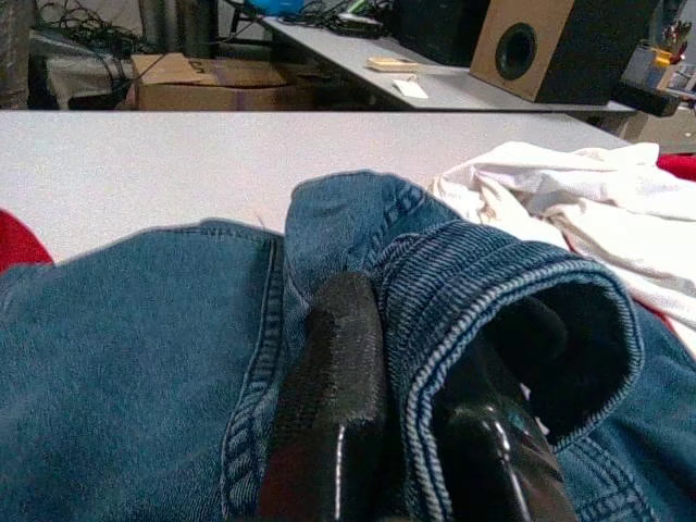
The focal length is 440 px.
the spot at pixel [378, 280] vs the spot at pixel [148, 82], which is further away spot at pixel [148, 82]
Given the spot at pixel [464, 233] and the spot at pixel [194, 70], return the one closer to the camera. spot at pixel [464, 233]
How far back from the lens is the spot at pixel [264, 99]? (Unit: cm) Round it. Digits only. 120
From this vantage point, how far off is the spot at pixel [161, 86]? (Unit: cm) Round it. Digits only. 108
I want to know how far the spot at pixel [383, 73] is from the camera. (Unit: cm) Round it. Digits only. 89
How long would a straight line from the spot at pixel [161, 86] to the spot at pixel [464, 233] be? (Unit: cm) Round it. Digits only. 120
